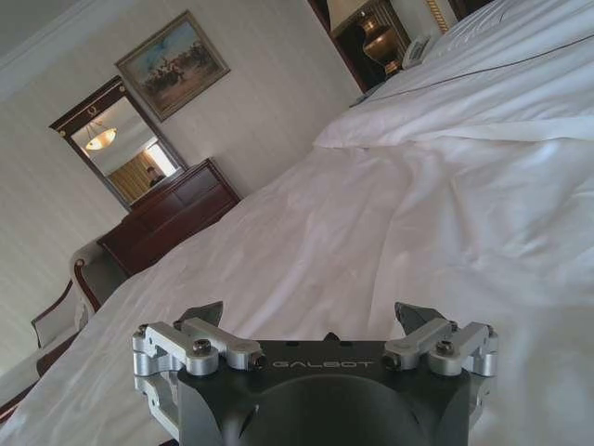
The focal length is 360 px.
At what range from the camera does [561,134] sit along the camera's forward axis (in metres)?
0.413

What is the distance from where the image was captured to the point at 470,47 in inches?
34.21

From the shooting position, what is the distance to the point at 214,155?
3485 millimetres

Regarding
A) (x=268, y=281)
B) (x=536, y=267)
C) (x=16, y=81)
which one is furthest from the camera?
(x=16, y=81)

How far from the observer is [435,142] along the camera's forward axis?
0.692m

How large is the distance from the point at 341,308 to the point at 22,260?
396.0 centimetres

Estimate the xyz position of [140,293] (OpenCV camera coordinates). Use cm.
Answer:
(-51.7, 22.9, 122.6)

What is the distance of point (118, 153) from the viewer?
3.320 metres

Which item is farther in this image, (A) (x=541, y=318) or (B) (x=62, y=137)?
(B) (x=62, y=137)

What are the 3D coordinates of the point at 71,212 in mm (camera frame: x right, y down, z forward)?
(-2080, -122, 3376)

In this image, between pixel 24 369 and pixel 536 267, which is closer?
pixel 536 267

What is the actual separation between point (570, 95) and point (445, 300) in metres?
0.304

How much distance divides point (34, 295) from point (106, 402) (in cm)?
362.6

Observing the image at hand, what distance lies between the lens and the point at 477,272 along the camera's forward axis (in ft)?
1.034

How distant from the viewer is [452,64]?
838 mm

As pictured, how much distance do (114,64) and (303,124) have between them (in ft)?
5.821

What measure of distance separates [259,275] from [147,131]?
3098mm

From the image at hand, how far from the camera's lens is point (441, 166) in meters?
0.597

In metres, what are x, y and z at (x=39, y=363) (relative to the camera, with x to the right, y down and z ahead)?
(-1.151, 0.627, 1.633)

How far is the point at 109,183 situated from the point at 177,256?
2420mm

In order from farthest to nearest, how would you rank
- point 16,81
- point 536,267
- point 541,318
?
point 16,81, point 536,267, point 541,318

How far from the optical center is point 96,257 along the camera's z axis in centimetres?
293.7

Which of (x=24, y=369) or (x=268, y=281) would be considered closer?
(x=268, y=281)
